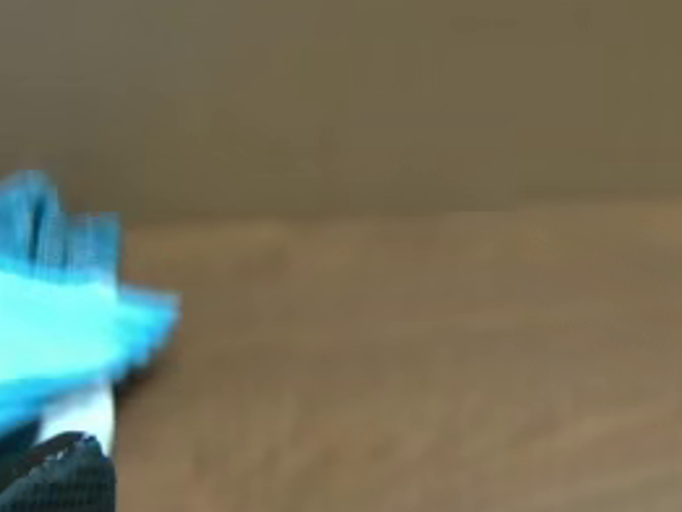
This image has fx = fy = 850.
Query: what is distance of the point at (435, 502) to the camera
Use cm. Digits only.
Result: 41.8
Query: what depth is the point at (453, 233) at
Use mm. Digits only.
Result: 634
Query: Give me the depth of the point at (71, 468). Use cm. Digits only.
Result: 9.7
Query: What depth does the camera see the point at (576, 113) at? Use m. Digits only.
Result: 0.628
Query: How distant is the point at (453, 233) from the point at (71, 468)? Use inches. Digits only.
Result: 21.6
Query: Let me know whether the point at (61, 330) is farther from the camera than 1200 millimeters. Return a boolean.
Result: false
